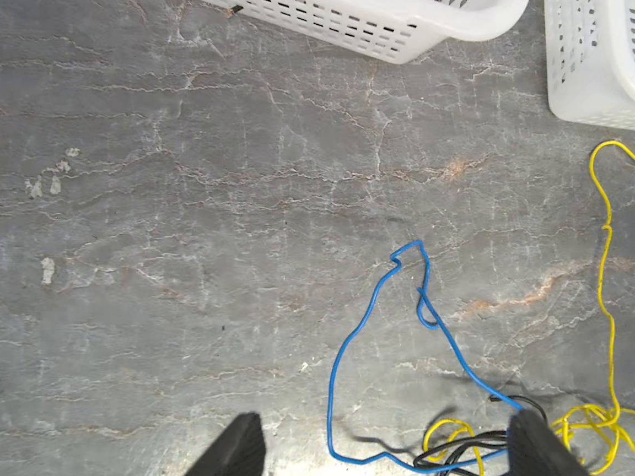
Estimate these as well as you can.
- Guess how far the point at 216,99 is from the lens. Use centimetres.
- approx. 26.6 centimetres
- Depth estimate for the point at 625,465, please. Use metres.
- approx. 0.262 metres
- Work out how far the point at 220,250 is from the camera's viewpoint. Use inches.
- approx. 10.1 inches
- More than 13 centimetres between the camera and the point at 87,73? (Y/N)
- Y
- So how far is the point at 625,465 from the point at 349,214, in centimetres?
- approx. 28.6 centimetres
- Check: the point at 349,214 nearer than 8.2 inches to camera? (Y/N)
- N
